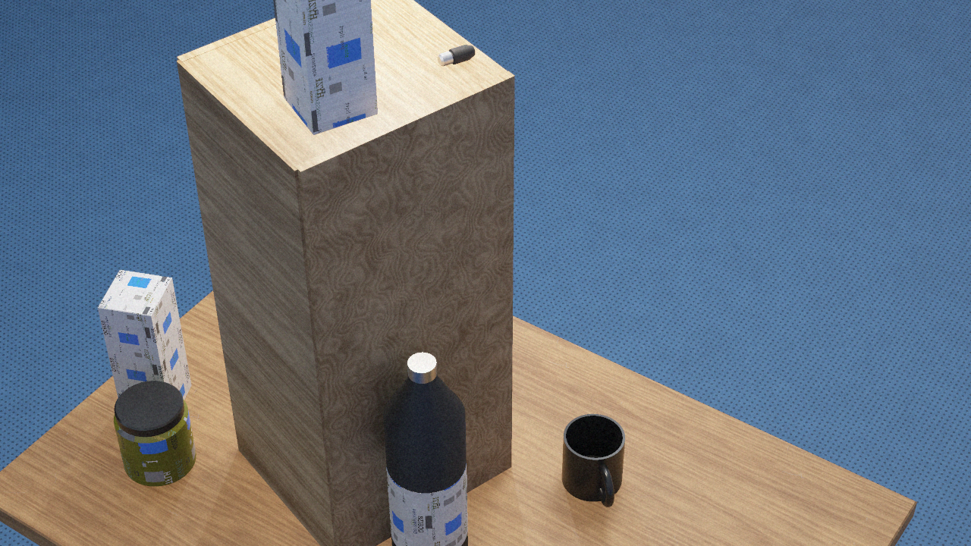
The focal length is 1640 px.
<question>Need depth of the plug located at [457, 55] from the camera. Round it.</question>
<answer>Approximately 161 cm</answer>
<question>Need depth of the jar located at [154, 433] from the camera. Round it.</question>
<answer>Approximately 191 cm</answer>
<question>Need depth of pixel [396, 277] from the camera. Round it.</question>
<answer>Approximately 167 cm</answer>
<question>Need depth of the mug located at [590, 471] from the camera. Round it.</question>
<answer>Approximately 192 cm</answer>
